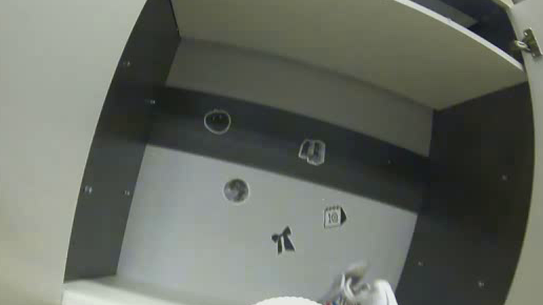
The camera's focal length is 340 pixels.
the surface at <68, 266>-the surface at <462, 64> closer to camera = the surface at <68, 266>
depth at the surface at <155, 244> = 47.3 cm
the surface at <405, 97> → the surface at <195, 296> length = 53.9 cm
